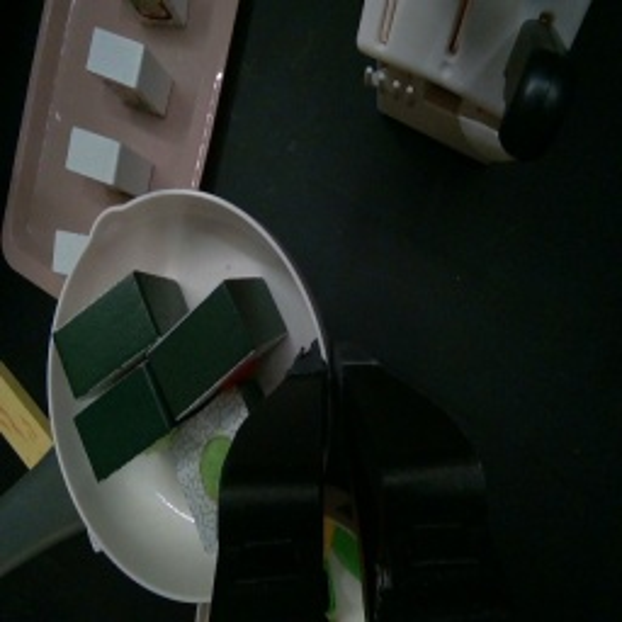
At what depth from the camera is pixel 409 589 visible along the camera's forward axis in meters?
0.066

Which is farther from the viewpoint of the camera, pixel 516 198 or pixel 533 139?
pixel 516 198

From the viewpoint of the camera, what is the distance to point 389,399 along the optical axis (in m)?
0.094

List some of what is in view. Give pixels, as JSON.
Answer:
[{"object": "pan", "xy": [146, 268]}]

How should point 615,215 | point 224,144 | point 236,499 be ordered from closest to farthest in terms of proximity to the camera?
1. point 236,499
2. point 615,215
3. point 224,144

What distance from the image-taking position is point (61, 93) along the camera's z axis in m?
0.297

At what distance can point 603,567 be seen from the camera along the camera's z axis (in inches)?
8.65

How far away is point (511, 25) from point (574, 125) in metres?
0.131

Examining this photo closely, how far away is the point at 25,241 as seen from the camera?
0.976 feet

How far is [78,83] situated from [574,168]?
352 mm

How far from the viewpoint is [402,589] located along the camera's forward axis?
0.067m

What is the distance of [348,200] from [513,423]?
0.148m

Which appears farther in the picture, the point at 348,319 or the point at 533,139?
the point at 348,319

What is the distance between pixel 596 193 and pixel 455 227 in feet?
0.264

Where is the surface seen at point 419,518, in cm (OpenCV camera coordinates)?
(2.0, 2.9, 7.1)

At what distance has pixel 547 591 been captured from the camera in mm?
226

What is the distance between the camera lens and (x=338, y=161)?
0.841 ft

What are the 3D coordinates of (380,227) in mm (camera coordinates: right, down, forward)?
(46, -42, 250)
